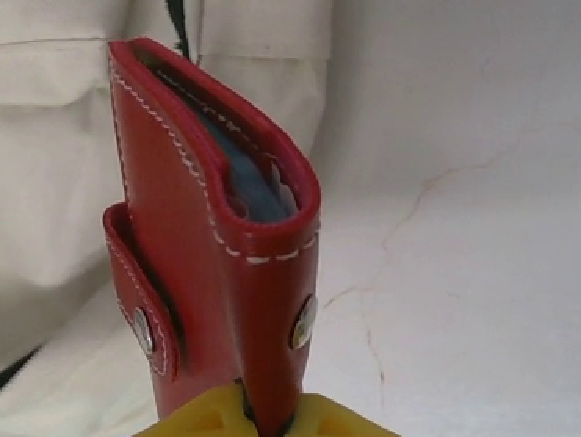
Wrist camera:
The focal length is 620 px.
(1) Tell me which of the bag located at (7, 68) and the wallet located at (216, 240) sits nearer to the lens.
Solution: The wallet.
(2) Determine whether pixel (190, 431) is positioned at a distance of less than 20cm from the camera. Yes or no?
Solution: Yes
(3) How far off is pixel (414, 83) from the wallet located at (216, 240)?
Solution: ~16.9cm
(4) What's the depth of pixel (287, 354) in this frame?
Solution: Approximately 7.7cm.
